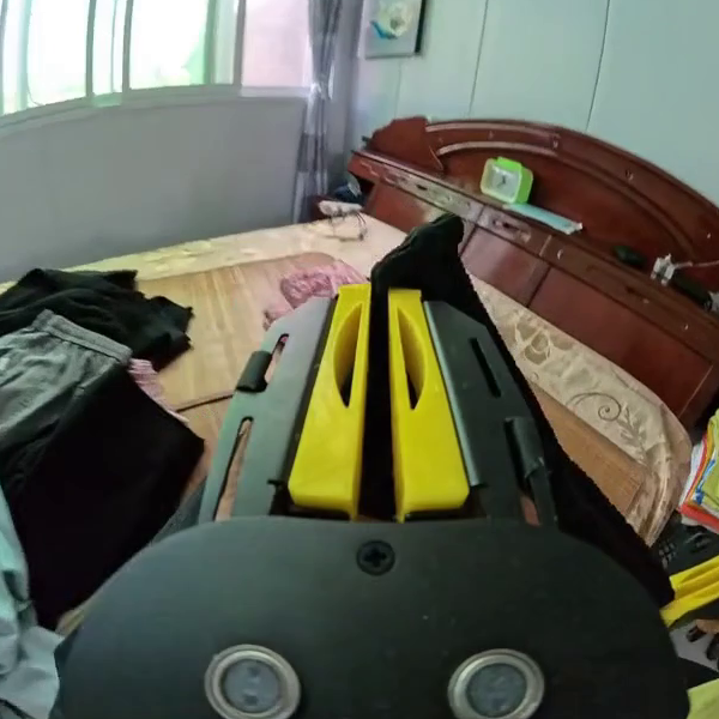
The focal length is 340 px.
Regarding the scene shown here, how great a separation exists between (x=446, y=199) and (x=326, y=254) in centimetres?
54.6

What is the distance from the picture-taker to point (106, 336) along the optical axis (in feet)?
2.202

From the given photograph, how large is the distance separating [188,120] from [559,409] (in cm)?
227.0

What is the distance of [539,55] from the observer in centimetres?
77.7

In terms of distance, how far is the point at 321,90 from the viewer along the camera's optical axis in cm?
173.3

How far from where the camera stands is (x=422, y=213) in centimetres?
133.7

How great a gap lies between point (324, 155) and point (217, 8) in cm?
122.5

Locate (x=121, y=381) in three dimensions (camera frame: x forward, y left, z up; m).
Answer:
(0.540, 0.437, -0.059)

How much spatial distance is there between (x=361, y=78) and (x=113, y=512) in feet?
8.041

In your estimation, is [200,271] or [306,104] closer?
[200,271]

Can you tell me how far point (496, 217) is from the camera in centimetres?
103.7

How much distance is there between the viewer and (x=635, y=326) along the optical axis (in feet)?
2.312

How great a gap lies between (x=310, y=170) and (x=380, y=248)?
3.719ft

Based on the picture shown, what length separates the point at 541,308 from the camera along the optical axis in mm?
927

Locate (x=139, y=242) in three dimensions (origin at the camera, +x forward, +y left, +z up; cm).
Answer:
(178.8, 141.1, 67.4)

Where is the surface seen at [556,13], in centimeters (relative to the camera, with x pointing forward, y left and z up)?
(62.5, -70.5, 117.9)

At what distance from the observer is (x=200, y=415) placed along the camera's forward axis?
2.269 ft

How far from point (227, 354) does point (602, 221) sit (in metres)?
1.182

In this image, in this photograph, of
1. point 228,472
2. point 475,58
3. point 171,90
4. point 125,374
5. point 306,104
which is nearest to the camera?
point 228,472

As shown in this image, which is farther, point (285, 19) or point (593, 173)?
point (285, 19)

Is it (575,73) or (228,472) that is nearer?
(228,472)

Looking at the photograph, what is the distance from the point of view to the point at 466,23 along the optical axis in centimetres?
94.2

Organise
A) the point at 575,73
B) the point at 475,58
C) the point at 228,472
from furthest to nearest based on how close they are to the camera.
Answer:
1. the point at 475,58
2. the point at 575,73
3. the point at 228,472
